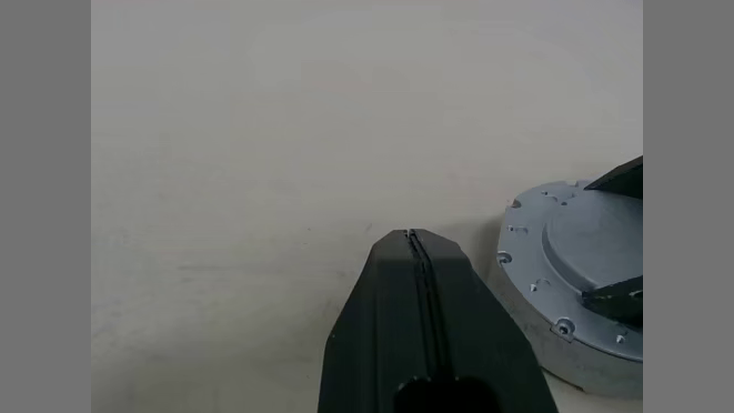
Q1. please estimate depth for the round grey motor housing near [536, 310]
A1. 15.9 cm

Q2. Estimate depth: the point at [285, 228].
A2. 21.3 cm

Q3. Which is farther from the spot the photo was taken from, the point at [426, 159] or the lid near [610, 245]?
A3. the point at [426, 159]

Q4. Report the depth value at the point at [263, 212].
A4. 22.0 cm

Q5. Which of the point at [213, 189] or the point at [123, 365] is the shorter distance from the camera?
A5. the point at [123, 365]

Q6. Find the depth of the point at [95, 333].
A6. 17.0 cm

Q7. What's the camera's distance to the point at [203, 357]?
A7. 16.6 cm

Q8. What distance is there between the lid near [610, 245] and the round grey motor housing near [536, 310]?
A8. 4.5 cm

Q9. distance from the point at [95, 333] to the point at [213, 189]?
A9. 8.8 cm

